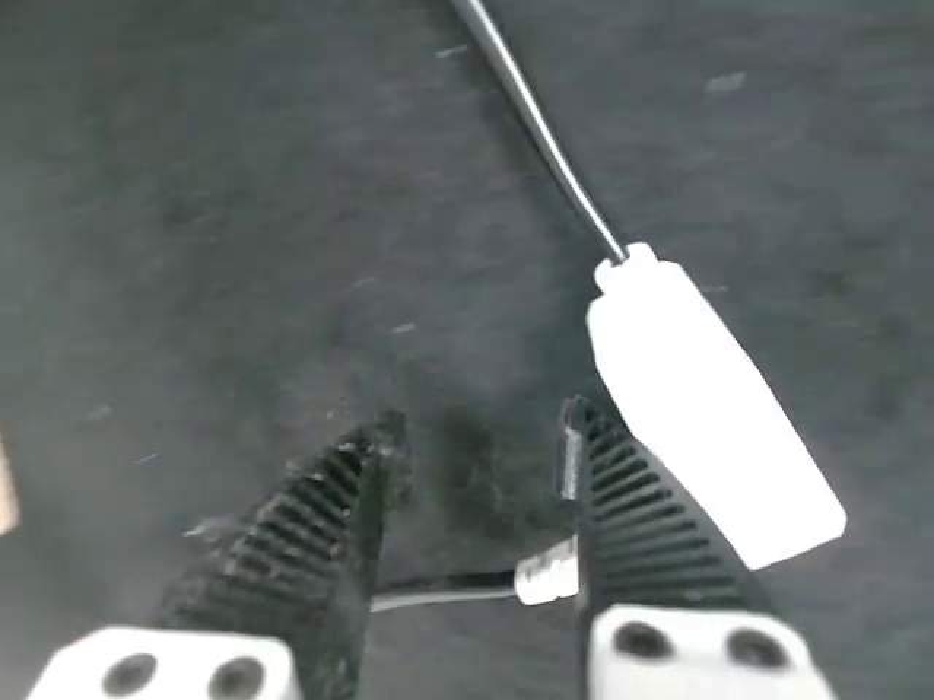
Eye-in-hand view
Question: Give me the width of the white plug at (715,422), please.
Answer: 2.3 cm.

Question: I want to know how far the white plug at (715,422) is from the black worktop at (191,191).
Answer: 10.6 cm.

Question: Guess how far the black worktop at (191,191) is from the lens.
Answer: 12.9 cm.

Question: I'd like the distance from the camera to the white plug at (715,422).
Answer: 11.4 cm.

